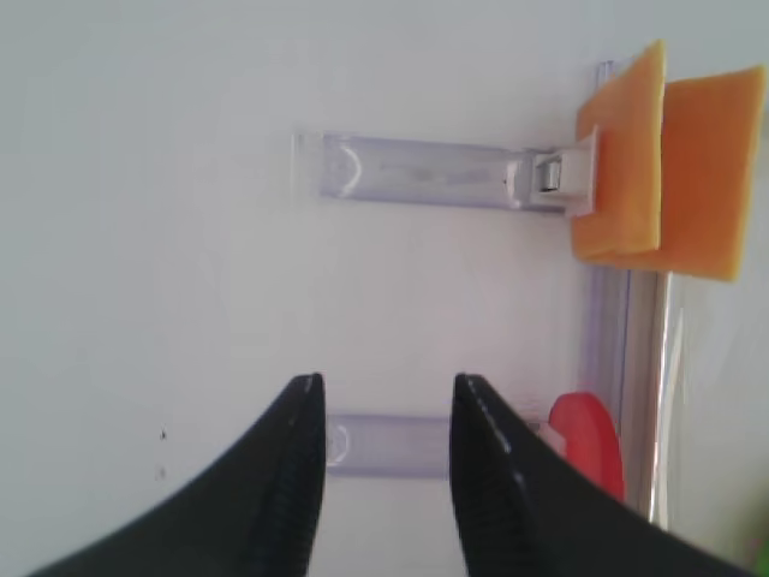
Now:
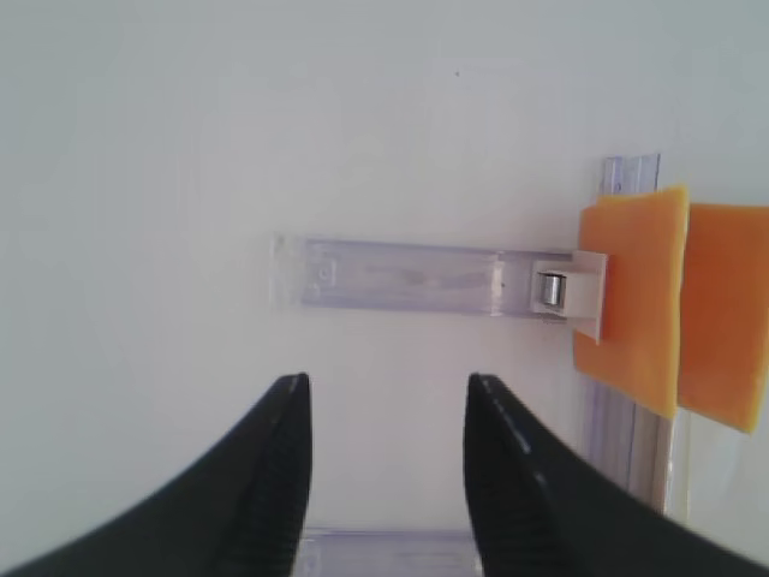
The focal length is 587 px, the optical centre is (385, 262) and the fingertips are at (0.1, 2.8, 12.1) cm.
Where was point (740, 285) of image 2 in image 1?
[718, 144]
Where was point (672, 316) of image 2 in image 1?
[653, 154]
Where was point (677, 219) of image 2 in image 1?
[656, 65]
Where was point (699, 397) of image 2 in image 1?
[684, 259]
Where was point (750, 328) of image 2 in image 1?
[728, 183]
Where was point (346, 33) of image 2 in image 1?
out of view
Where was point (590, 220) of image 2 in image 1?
[584, 110]
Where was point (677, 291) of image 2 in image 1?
[658, 131]
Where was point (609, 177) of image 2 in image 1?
[602, 79]
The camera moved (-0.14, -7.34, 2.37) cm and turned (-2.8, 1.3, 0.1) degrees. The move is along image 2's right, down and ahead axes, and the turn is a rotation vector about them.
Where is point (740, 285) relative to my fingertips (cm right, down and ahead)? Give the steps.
Match in image 1: (718, 144)
Lens distortion: small
Corrected for the turn = (718, 144) rotated by (2.8, -1.3, -0.1) degrees = (704, 115)
Parallax in y = 115 - 285 = -170 px
Pixels from centre = 115 - 262 = -147 px
Depth = (focal length * move down - pixels from centre * move ahead) / parallax = (587 * (-7.34) - (-147) * 2.37) / (-170) = (-4308.58 - (-348.39)) / (-170) = -3960.19 / (-170) = 23.3 cm
Right of the camera ≈ 13.9 cm
Down from the camera ≈ 0.9 cm
From the fingertips = (right, down, depth) - fingertips = (13.9, 0.9, 23.3) - (0.1, 2.8, 12.1) = (13.8, -1.9, 11.2) cm
Would the fingertips close on that exact spot? no
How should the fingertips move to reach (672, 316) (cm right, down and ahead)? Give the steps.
Match in image 1: (653, 154)
Lens distortion: small
Corrected for the turn = (653, 154) rotated by (2.8, -1.3, -0.1) degrees = (639, 125)
Parallax in y = 125 - 316 = -191 px
Pixels from centre = 125 - 262 = -137 px
Depth = (focal length * move down - pixels from centre * move ahead) / parallax = (587 * (-7.34) - (-137) * 2.37) / (-191) = (-4308.58 - (-324.69)) / (-191) = -3983.89 / (-191) = 20.9 cm
Right of the camera ≈ 10.0 cm
Down from the camera ≈ 1.9 cm
From the fingertips = (right, down, depth) - fingertips = (10.0, 1.9, 20.9) - (0.1, 2.8, 12.1) = (9.9, -0.9, 8.8) cm
Would the fingertips close on that exact spot? no
